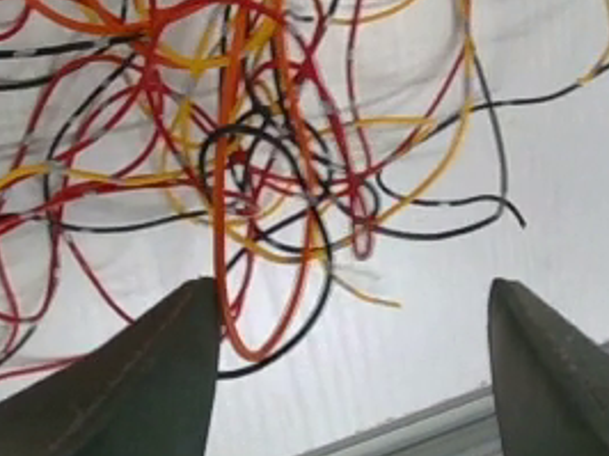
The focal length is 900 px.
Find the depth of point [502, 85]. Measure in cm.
25.5cm
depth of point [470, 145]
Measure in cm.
26.3cm
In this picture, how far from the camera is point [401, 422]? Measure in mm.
316mm
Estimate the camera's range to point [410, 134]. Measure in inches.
10.0in
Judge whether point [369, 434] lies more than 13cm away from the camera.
yes
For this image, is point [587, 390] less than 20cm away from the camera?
yes
